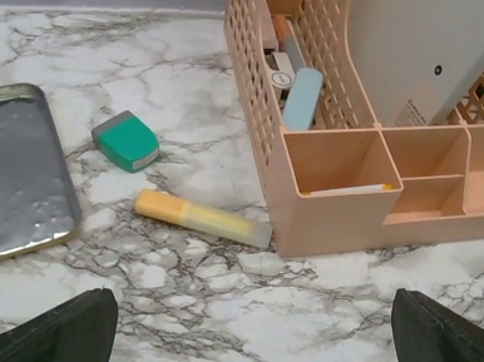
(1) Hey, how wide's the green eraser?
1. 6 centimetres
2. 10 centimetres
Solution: 1. 6 centimetres
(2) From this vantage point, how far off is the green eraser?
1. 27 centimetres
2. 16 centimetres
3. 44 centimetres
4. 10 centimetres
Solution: 3. 44 centimetres
